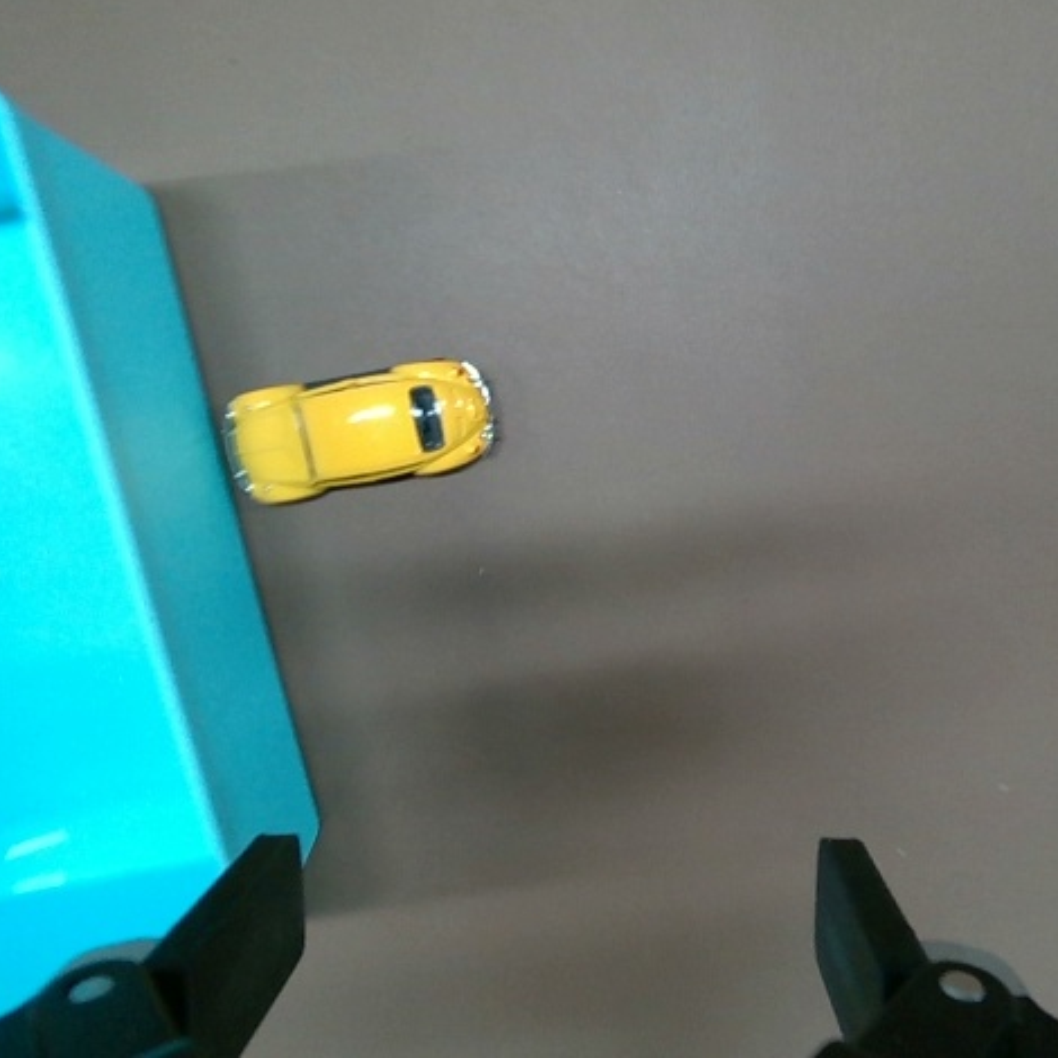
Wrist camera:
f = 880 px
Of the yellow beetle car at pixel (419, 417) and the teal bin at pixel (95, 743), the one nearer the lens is the yellow beetle car.
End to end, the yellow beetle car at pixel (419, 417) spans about 110 millimetres.
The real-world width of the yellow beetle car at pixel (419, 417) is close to 43 millimetres.
